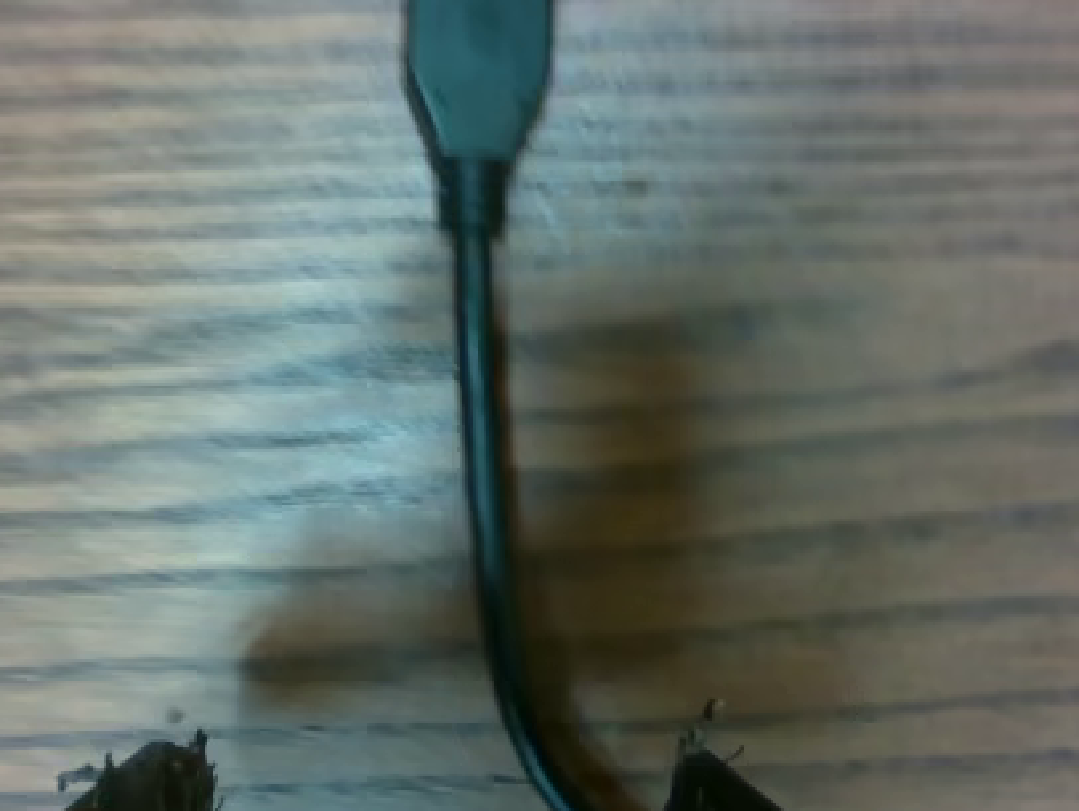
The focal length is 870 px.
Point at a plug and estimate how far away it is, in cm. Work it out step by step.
Pixel: (471, 147)
Edge pixels: (415, 118), (535, 118)
Apparent size = 535 - 415 = 120 px
True size ≈ 1.4 cm
Depth = focal length · true size / apparent size = 870 · 1.4 / 120 = 10.2 cm
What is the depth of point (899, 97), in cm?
9.7
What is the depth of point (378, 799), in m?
0.114
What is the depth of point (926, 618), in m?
0.105
